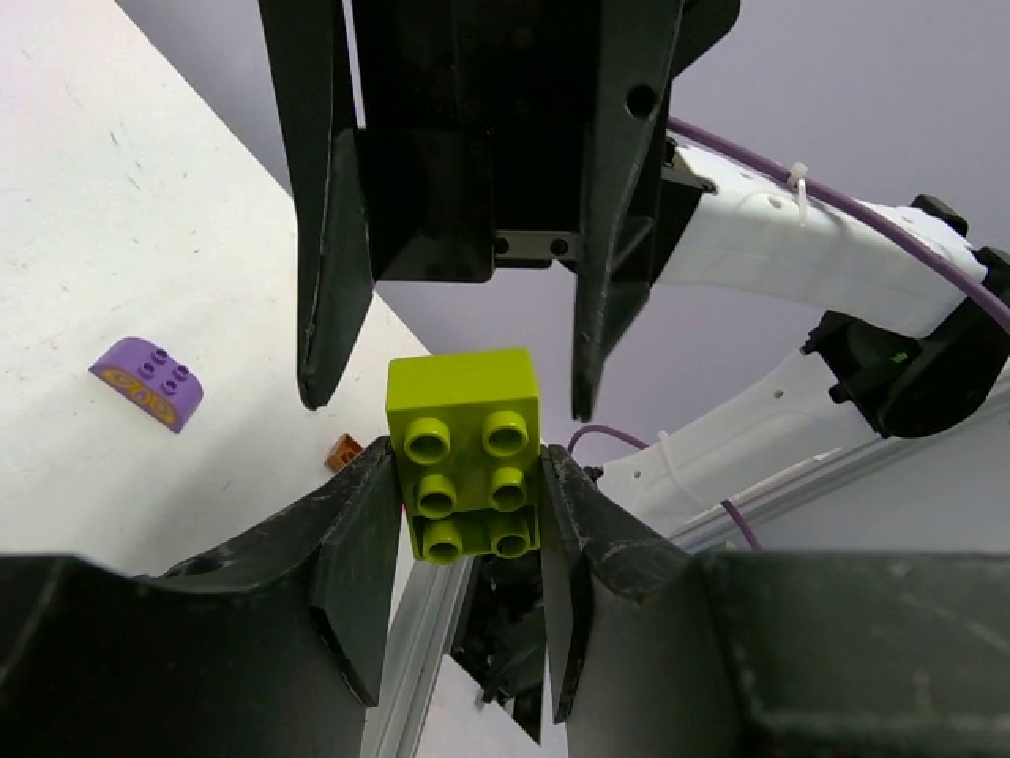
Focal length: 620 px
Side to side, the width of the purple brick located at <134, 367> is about 35 millimeters.
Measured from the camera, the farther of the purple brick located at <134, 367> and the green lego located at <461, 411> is the purple brick.
